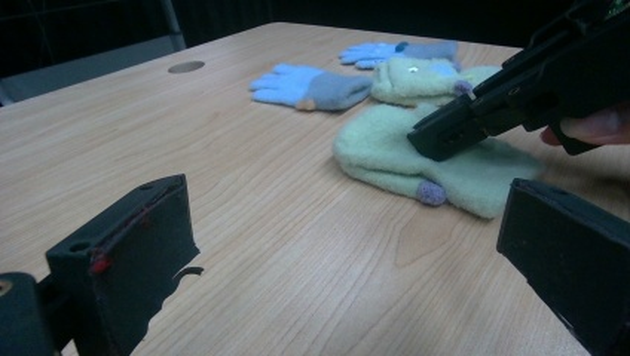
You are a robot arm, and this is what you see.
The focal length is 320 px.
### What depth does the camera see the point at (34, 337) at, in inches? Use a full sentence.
In camera coordinates, the point at (34, 337) has a depth of 1.9 in.

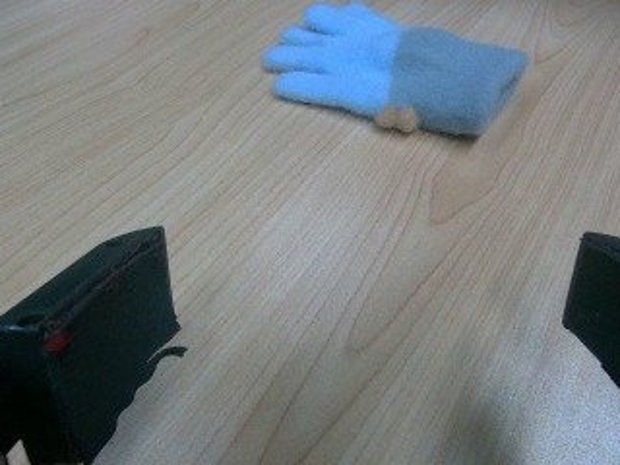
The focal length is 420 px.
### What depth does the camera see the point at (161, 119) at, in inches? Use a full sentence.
In camera coordinates, the point at (161, 119) has a depth of 8.2 in.

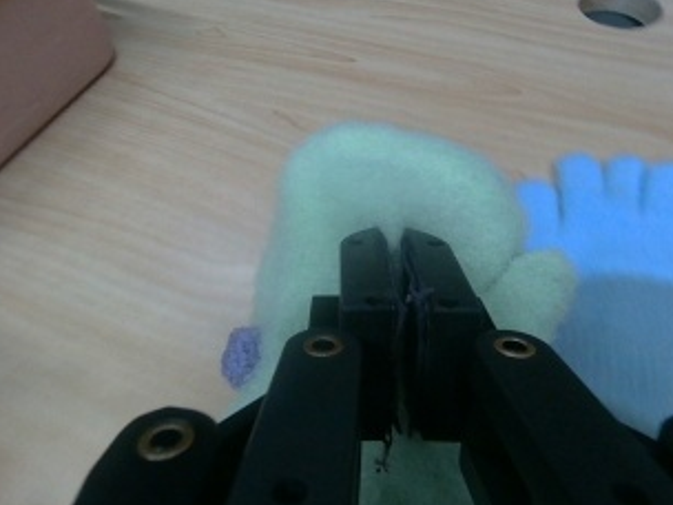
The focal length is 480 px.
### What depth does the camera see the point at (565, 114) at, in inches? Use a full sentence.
In camera coordinates, the point at (565, 114) has a depth of 9.9 in.

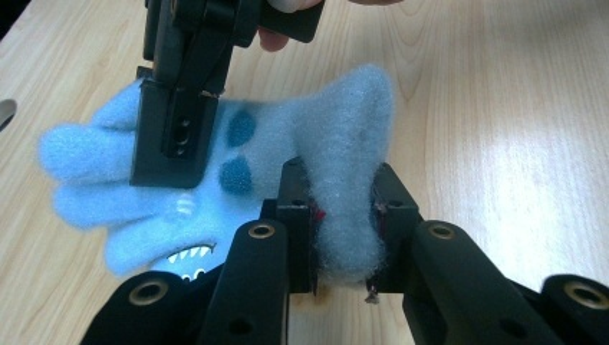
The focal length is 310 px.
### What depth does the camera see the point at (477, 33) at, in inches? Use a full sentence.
In camera coordinates, the point at (477, 33) has a depth of 7.9 in.

